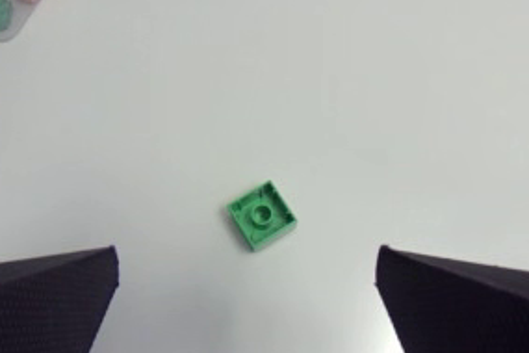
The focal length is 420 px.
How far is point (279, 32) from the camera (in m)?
0.34
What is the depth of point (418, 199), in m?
0.28
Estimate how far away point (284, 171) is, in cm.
29.0
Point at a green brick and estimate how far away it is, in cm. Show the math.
Location: (258, 210)
Edge pixels: (240, 229), (284, 201)
Span in pixels = √((284 - 240)² + (229 - 201)²) = 52 px
True span ≈ 3.3 cm
Depth = focal length × true span / span in pixels = 420 × 3.3 / 52 = 26.7 cm
